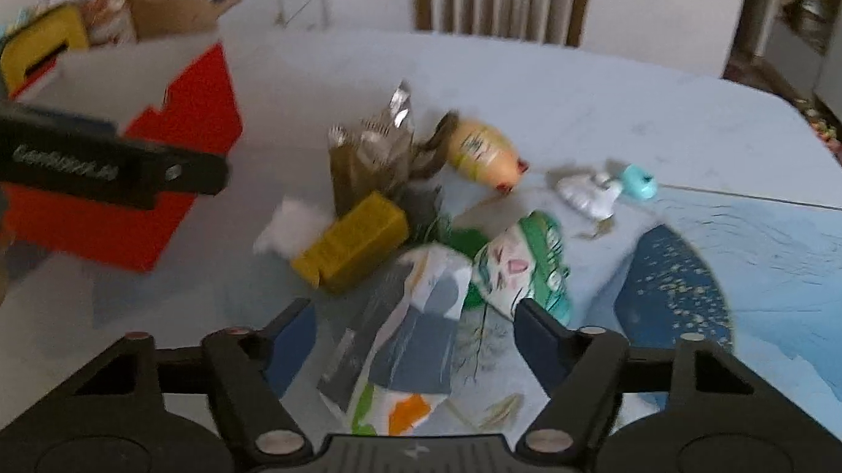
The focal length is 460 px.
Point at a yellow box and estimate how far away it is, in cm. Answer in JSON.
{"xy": [359, 244], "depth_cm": 30.3}
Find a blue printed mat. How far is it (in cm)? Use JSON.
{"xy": [758, 280], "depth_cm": 30.6}
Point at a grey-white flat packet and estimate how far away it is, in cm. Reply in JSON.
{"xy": [414, 336], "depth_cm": 21.5}
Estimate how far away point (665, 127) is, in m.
0.471
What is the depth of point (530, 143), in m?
0.446
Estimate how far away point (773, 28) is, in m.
2.100
